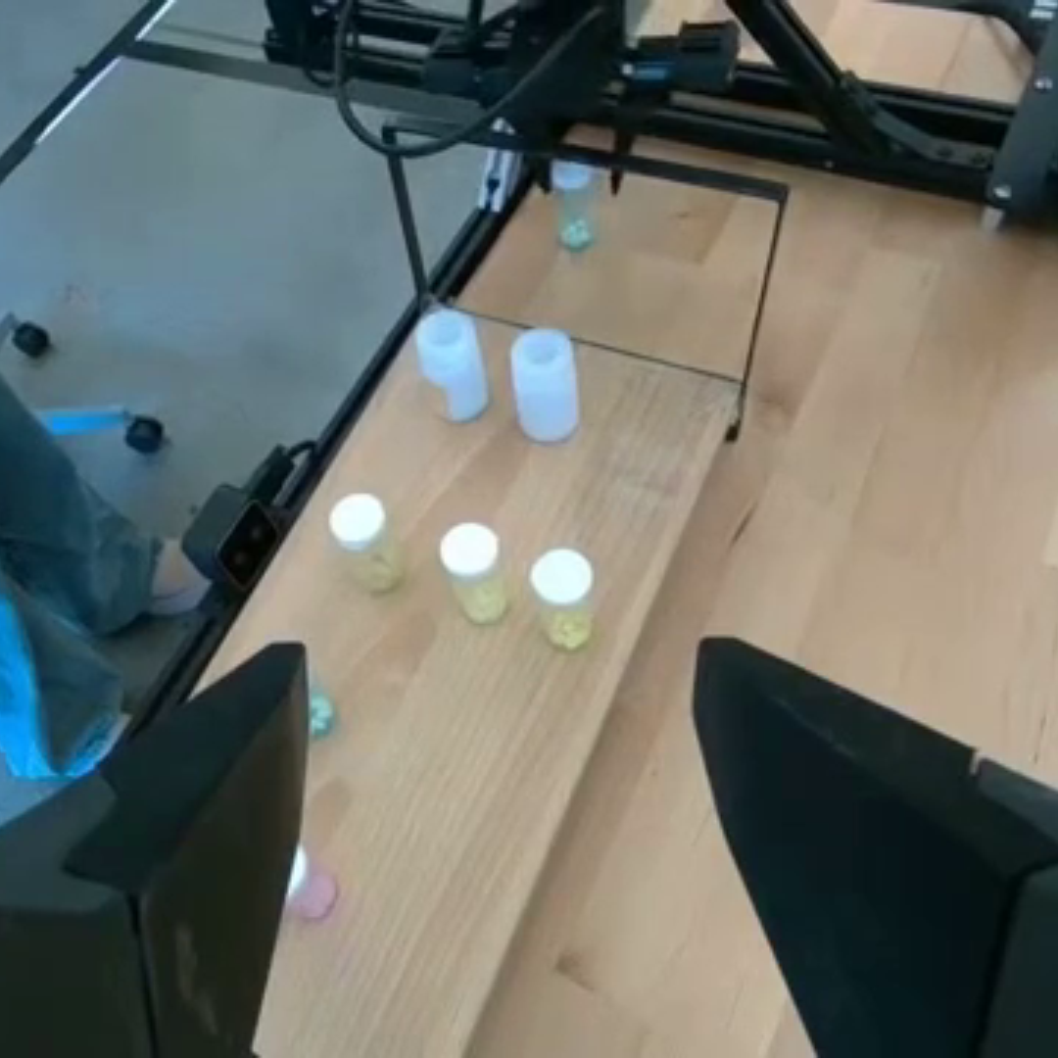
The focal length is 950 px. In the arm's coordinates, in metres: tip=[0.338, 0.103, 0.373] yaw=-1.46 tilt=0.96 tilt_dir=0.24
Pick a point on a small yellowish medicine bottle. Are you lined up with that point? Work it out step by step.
Small yellowish medicine bottle: at (471, 545)
Going straight down, the gripper lands at: (601, 1029)
Offset right in the image ≈ -0.038 m
Offset up in the image ≈ 0.186 m
Image right, in the arm's axes = (cos(yaw), sin(yaw)) = (cos(-1.46), sin(-1.46)) = (0.111, -0.994)
Image up, in the arm's axes = (-sin(yaw), cos(yaw)) = (0.994, 0.111)
Move = offset right × image right + offset up × image up = -0.038 × (0.111, -0.994) + 0.186 × (0.994, 0.111) = (0.181, 0.058) m
New position = tip + move = (0.338, 0.103) + (0.181, 0.058) = (0.519, 0.161) m
Distance to move = √(0.181² + 0.058²) = 0.190 m
Lined up (within 0.02 m)? 0.190 ≥ 0.02, so no
